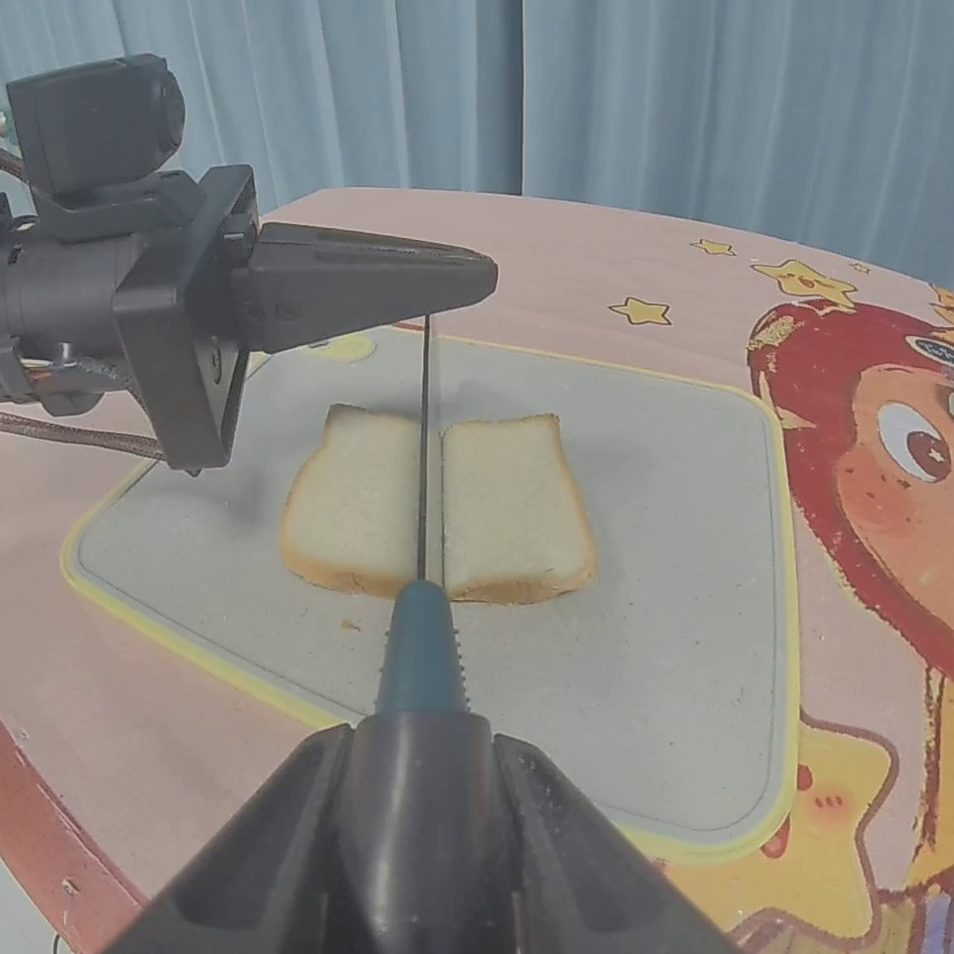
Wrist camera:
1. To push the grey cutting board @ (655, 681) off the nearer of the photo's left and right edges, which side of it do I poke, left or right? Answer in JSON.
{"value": "left"}
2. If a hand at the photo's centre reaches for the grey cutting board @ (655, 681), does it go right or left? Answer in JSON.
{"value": "right"}
